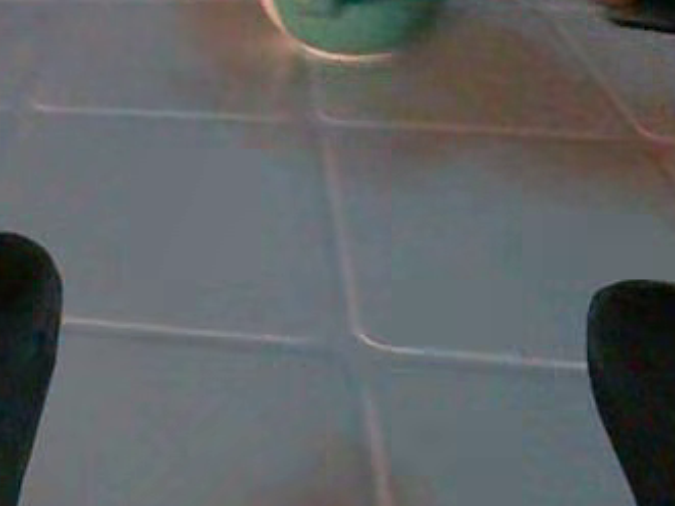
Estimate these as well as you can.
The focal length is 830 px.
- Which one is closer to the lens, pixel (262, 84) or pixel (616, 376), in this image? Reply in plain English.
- That's pixel (616, 376).
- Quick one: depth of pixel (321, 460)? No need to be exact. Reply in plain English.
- Estimated at 0.17 metres.
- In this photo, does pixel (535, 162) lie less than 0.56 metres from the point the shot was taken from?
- yes
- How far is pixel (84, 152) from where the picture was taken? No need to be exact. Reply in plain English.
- I'd say 0.26 metres.
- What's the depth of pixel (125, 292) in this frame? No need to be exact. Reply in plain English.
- Around 0.21 metres.
